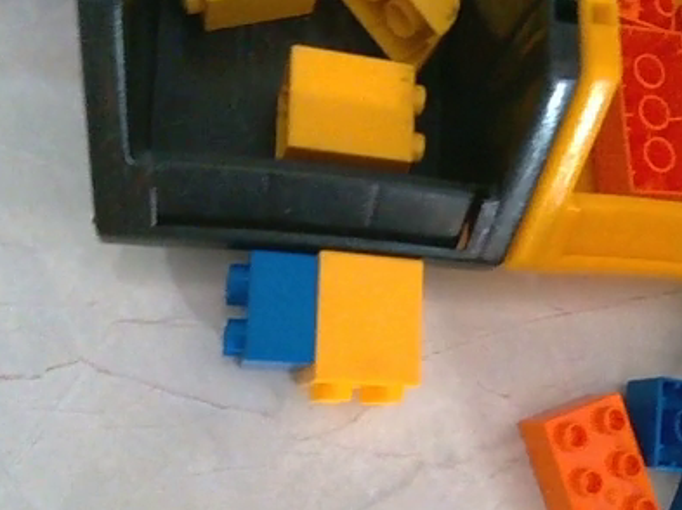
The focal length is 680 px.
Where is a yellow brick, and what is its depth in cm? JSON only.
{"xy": [368, 300], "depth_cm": 20.0}
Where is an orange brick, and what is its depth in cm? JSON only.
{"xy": [580, 444], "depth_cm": 22.3}
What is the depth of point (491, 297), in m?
0.246
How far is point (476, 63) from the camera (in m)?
0.215
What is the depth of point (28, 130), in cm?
20.9
